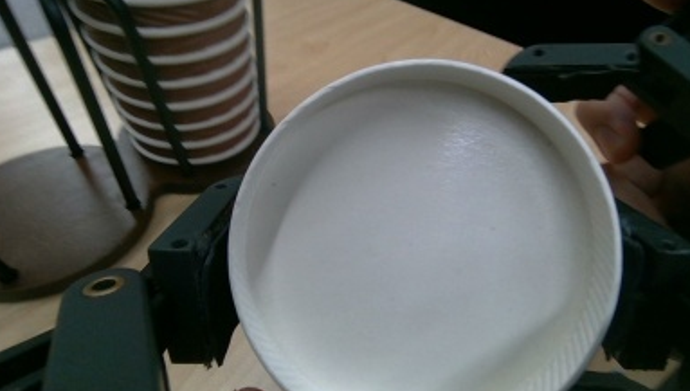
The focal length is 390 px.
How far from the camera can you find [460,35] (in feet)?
1.530

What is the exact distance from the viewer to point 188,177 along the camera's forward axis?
25.2cm

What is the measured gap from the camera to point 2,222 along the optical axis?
0.712ft

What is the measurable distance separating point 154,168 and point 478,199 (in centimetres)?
23.1

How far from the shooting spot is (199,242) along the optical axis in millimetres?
74

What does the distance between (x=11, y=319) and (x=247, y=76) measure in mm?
174

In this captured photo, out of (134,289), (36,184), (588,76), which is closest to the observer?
(134,289)

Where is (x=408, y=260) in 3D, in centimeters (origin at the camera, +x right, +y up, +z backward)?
(1.3, -1.3, -7.9)

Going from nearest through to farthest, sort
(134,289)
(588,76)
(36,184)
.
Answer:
1. (134,289)
2. (588,76)
3. (36,184)

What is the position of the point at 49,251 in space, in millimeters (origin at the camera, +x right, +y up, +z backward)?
(-154, -29, -208)

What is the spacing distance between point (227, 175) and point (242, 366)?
0.122m

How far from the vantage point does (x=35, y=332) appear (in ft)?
0.628

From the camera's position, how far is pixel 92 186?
0.784 feet

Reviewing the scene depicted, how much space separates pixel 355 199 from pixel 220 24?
162 millimetres

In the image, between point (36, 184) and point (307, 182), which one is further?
point (36, 184)

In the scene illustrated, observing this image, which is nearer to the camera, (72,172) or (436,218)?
(436,218)

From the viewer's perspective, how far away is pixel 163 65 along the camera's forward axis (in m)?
0.200

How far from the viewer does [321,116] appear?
80 millimetres

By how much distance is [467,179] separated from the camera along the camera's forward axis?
7.8 centimetres

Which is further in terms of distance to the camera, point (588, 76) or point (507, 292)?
point (588, 76)

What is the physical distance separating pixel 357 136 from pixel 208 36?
154mm

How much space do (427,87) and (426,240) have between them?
31 millimetres

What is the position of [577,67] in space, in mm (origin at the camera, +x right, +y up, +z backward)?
(78, 43, -128)
